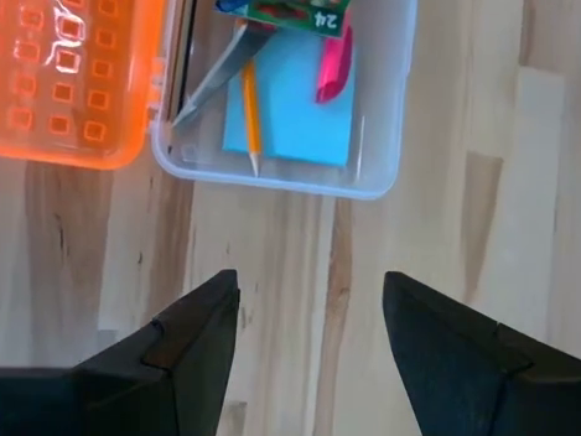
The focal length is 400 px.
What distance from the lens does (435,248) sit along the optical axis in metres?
0.275

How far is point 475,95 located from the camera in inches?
11.21

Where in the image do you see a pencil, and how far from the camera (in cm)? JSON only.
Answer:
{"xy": [252, 113], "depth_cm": 22.9}

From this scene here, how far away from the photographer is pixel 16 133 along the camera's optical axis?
0.206 meters

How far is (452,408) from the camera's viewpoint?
2.92 inches

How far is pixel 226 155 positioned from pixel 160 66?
0.062 m

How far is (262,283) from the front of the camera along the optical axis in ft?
0.798

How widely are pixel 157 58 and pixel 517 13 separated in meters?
0.258

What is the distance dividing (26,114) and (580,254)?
0.388m

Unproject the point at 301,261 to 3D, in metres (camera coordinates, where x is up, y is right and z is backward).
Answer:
(-0.027, 0.007, -0.250)

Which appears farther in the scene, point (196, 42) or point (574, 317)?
point (574, 317)

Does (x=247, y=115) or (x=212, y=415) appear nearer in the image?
(x=212, y=415)

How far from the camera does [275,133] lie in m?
0.233

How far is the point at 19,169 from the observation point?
208 millimetres

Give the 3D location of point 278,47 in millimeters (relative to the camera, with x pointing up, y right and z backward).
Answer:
(99, -7, -234)

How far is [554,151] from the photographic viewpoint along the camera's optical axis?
0.998ft

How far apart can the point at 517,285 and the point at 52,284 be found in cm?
30.7

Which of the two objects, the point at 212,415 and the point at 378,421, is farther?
the point at 378,421
